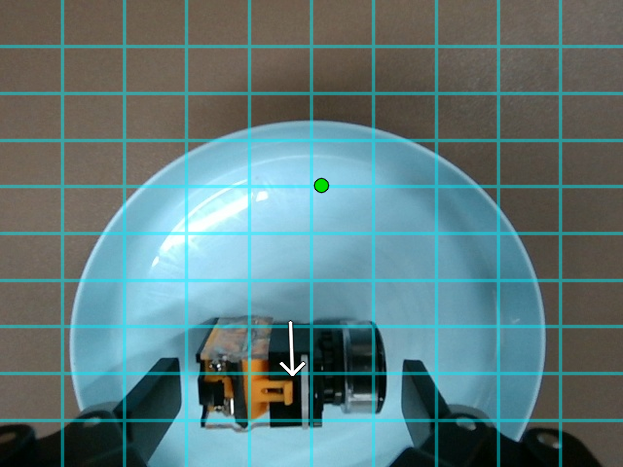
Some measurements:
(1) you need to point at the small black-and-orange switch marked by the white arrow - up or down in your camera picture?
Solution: up
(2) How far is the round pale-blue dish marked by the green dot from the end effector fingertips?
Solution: approximately 8.6 centimetres
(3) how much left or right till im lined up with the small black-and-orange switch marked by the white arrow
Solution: 0.3 centimetres right
